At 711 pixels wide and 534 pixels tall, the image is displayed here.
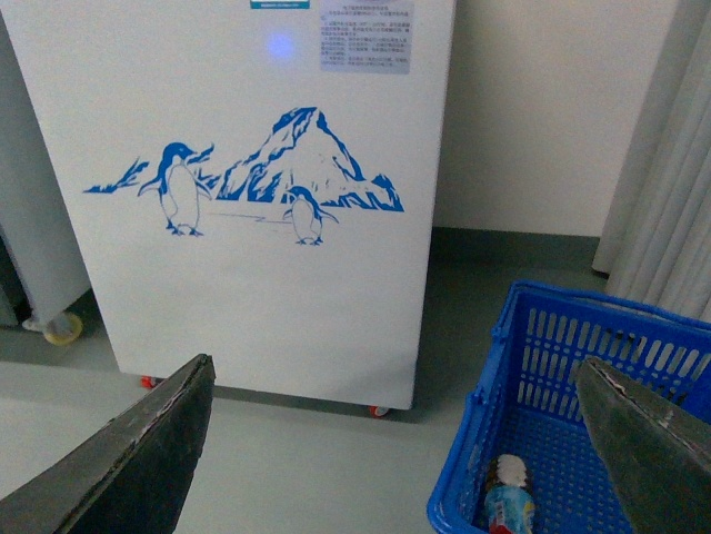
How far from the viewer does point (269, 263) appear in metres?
0.606

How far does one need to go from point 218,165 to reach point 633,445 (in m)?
0.542

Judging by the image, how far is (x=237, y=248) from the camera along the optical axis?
0.602m

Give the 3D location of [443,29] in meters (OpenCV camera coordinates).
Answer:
(0.088, -0.242, 0.438)

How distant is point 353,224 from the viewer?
22.02 inches

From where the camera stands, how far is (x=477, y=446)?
1.584ft

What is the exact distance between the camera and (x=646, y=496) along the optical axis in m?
0.079

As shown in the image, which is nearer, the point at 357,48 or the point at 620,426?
the point at 620,426

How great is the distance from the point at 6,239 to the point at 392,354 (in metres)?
0.585

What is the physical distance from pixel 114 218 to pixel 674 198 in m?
1.003

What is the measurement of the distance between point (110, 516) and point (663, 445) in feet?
0.293

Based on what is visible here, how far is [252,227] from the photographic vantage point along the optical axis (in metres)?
0.582

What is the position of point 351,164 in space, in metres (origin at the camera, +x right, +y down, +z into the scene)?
(-0.005, -0.128, 0.522)

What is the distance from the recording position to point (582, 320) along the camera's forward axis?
644 mm

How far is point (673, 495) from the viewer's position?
0.073m

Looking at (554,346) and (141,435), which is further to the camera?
(554,346)

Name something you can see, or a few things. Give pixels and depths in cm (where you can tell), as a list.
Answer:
- drink (506, 502): 56.0 cm
- blue basket (556, 368): 70.4 cm
- fridge (257, 289)
- pale curtain (667, 167): 84.5 cm

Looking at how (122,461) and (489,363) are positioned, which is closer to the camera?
(122,461)
